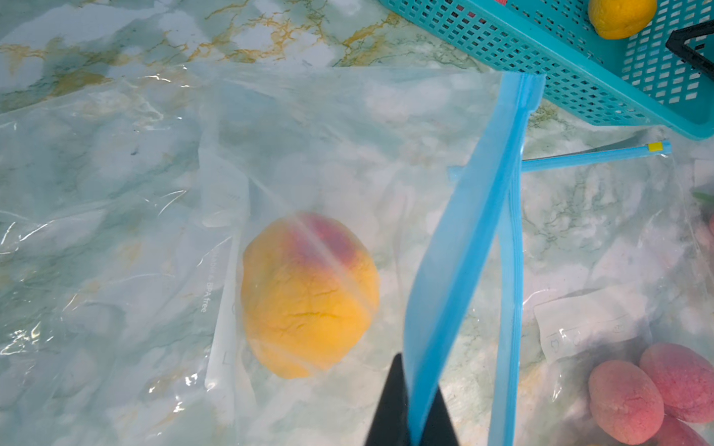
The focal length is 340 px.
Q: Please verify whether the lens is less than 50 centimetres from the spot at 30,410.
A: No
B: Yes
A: B
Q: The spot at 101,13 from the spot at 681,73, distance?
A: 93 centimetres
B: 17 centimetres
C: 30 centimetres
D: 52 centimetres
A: D
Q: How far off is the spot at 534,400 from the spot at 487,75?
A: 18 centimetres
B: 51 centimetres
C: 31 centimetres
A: C
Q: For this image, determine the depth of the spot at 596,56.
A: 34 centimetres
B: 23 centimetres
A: A
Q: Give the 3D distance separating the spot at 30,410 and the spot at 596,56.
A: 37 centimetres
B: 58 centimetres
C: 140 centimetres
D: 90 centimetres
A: B
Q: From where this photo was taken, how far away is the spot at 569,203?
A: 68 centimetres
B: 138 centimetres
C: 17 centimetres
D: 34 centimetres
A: D
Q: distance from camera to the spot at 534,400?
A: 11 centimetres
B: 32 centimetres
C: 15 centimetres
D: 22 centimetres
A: B
